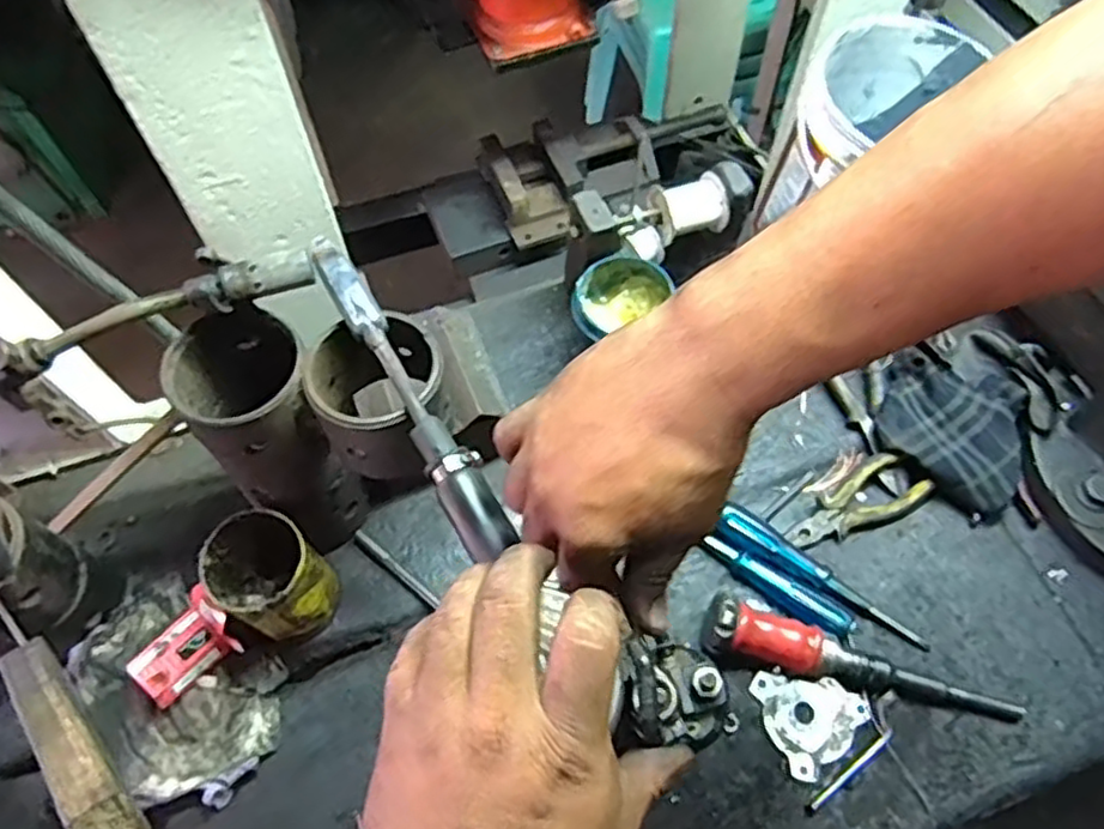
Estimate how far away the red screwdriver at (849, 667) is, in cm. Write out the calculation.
Edges: (708, 606), (1017, 722)
Actual size parallel to the image plane ≈ 26.0 cm
Apparent size = √((1017 − 708)² + (722 − 606)²) = 330 px
Focal length ≈ 780 px
Distance from the camera = focal length × actual size / apparent size = 780 × 26.0 / 330 = 61.5 cm
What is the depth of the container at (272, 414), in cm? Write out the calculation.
Edges: (194, 321), (352, 536)
Actual size parallel to the image plane ≈ 20.3 cm
Apparent size = √((352 − 194)² + (536 − 321)²) = 267 px
Distance from the camera = focal length × actual size / apparent size = 780 × 20.3 / 267 = 59.3 cm
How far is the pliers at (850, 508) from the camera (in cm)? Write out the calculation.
Edges: (786, 536), (933, 483)
Actual size parallel to the image plane ≈ 13.8 cm
Apparent size = √((933 − 786)² + (536 − 483)²) = 156 px
Distance from the camera = focal length × actual size / apparent size = 780 × 13.8 / 156 = 69.0 cm
